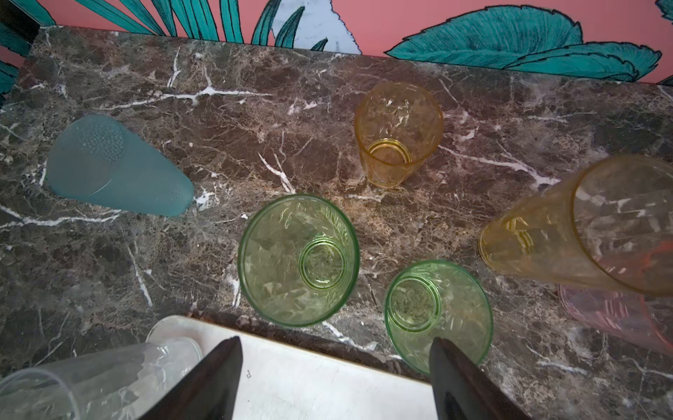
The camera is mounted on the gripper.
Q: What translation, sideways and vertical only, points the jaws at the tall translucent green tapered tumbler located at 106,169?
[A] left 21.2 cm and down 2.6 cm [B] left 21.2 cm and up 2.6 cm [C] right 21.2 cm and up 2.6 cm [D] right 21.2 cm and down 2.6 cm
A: B
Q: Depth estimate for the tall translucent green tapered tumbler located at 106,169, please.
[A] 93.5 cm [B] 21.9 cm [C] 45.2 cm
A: B
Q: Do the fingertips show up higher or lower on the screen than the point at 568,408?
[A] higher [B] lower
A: A
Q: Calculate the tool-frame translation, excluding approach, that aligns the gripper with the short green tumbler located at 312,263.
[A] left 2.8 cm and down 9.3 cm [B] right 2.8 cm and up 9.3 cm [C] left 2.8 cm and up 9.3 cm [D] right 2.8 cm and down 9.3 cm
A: A
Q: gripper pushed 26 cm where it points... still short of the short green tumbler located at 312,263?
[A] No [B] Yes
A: A
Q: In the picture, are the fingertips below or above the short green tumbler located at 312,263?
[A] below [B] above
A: A
